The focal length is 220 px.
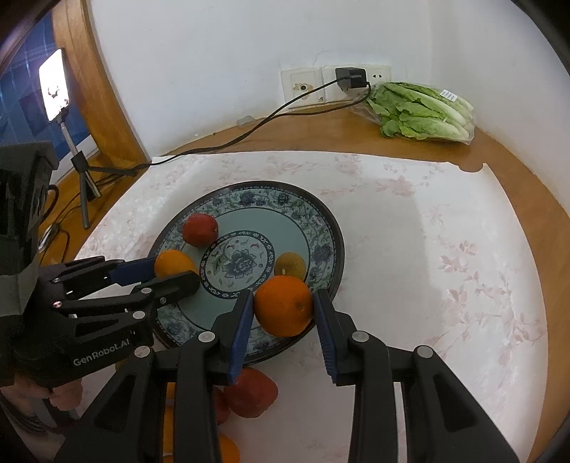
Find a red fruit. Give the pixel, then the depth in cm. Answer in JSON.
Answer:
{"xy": [200, 229], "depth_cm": 17.8}

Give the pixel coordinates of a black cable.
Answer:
[248, 133]

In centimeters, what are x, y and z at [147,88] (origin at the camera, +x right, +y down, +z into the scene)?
(-27.5, -30.2, 29.6)

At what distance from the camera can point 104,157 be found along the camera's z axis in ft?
1.13

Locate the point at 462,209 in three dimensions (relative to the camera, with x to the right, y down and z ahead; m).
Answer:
(0.185, -0.031, 0.172)

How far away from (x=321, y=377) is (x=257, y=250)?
0.368 ft

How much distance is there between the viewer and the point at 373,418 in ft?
0.13

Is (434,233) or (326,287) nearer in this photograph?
(326,287)

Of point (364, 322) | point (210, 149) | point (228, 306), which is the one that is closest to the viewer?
point (364, 322)

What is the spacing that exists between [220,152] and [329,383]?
363 millimetres

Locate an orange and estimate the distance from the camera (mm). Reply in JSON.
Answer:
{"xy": [175, 263], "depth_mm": 158}

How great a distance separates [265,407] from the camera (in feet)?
0.31

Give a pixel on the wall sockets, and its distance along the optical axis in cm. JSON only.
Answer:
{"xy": [328, 96], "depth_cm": 40.3}

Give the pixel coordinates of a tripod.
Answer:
[78, 161]

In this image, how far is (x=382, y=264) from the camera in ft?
0.52

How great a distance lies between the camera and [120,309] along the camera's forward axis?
9.2 cm

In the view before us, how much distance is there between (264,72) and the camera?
34.7 centimetres

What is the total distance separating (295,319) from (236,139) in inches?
13.61

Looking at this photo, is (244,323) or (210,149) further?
(210,149)

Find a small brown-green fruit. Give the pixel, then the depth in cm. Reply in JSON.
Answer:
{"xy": [290, 265], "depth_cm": 14.4}

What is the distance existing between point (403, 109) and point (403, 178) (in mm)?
158

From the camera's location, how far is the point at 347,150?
28.0cm

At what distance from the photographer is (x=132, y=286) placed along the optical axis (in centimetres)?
18.5
